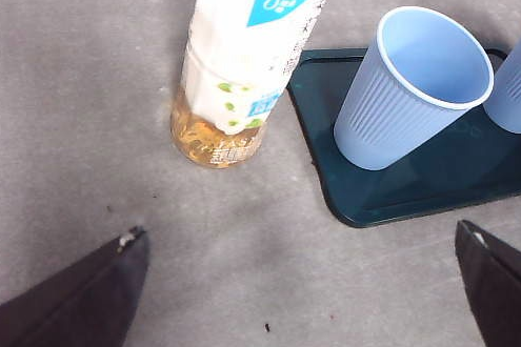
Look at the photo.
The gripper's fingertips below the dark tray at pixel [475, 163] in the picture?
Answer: yes
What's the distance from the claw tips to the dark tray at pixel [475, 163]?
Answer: 32.0 centimetres
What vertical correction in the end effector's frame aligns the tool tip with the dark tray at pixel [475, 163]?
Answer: down: 10.4 centimetres
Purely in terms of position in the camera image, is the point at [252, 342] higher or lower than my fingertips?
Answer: lower
